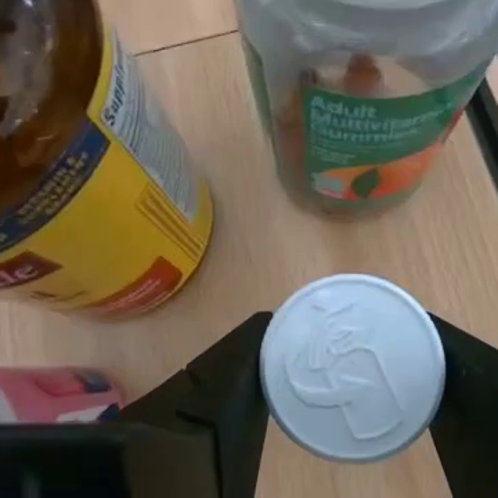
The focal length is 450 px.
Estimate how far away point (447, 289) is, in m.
0.162
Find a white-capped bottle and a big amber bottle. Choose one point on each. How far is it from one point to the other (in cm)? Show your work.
White-capped bottle: pixel (352, 365), depth: about 8.1 cm
Big amber bottle: pixel (18, 152), depth: about 7.2 cm
Difference in the image plane: about 6.6 cm
Depth difference = 8.1 - 7.2 = 0.9 cm
Distance = sqrt(difference in the image plane^2 + depth difference^2) = sqrt(6.6^2 + 0.9^2) = 6.7 cm
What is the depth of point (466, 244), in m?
0.166
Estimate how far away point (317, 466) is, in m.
0.149
